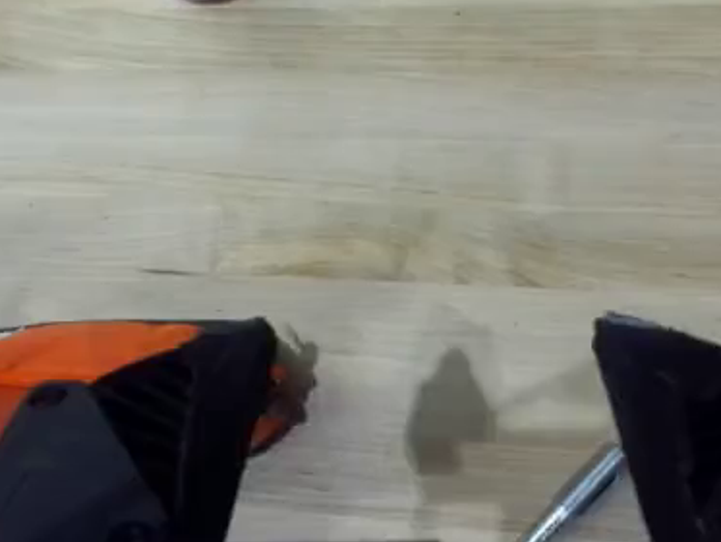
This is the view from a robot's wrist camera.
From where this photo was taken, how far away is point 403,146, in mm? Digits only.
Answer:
440
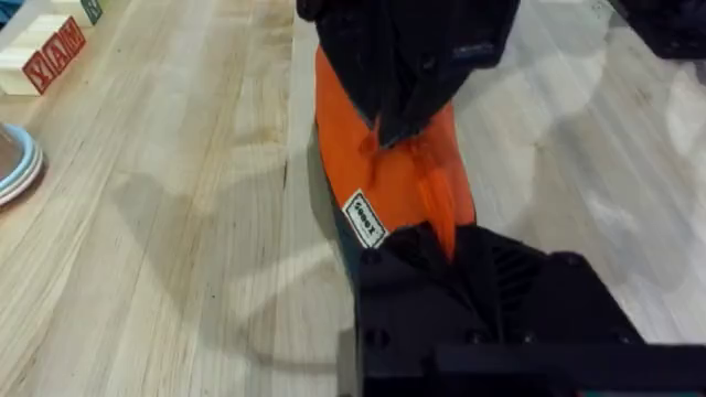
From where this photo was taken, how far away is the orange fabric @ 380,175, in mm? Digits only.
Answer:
206
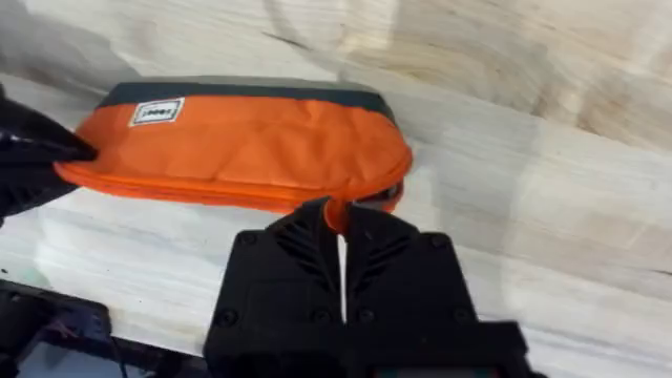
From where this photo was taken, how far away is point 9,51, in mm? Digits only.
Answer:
289
